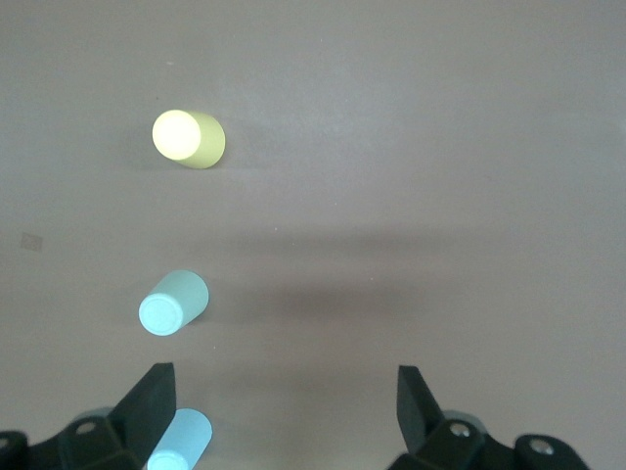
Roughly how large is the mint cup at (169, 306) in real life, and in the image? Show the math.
Actual size ≈ 9.8 cm
Endpoints: (147, 329), (200, 277)
Size in the image = √((200 − 147)² + (329 − 277)²) = 74 px
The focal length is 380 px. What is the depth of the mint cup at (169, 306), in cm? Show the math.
Depth = focal length × actual size / size in the image = 380 × 9.8 / 74 = 50.3 cm
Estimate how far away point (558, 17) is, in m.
0.485
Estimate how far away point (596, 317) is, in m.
0.551
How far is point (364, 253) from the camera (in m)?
0.538
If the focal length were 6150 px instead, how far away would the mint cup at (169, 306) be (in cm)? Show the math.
Depth = focal length × actual size / size in the image = 6150 × 9.8 / 74 = 814.5 cm
